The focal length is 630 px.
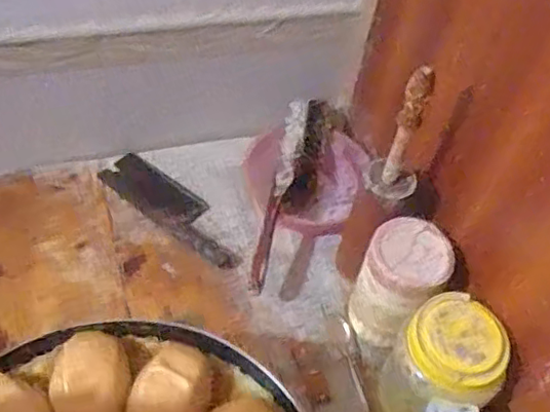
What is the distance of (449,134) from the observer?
2.776 feet

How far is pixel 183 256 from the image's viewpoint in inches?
40.17

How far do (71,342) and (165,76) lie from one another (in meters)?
0.49

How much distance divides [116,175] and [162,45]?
0.26 meters

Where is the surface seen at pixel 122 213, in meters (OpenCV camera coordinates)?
(-0.255, 0.012, 1.072)

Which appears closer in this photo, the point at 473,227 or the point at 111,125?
the point at 473,227

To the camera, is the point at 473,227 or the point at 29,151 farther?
the point at 29,151

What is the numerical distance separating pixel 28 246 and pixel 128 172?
0.21 m

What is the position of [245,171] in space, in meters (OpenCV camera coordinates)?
(-0.052, -0.062, 1.128)

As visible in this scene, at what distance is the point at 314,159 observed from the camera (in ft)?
3.62

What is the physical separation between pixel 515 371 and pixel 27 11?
0.81m

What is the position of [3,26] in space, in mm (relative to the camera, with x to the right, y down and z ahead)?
(-375, -248, 878)

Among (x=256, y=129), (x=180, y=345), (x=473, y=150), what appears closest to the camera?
(x=180, y=345)

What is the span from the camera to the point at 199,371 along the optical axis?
69.2cm

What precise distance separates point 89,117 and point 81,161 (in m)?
0.10

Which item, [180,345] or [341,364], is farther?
[341,364]

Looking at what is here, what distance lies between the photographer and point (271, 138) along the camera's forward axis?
3.647ft

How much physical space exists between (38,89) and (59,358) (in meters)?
0.47

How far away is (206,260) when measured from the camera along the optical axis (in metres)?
1.02

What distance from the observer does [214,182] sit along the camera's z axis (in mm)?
1130

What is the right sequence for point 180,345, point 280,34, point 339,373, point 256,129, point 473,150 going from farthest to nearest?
point 256,129 > point 280,34 > point 339,373 > point 473,150 > point 180,345

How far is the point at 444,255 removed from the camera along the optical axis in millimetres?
841

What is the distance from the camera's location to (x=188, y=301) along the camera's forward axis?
38.47 inches
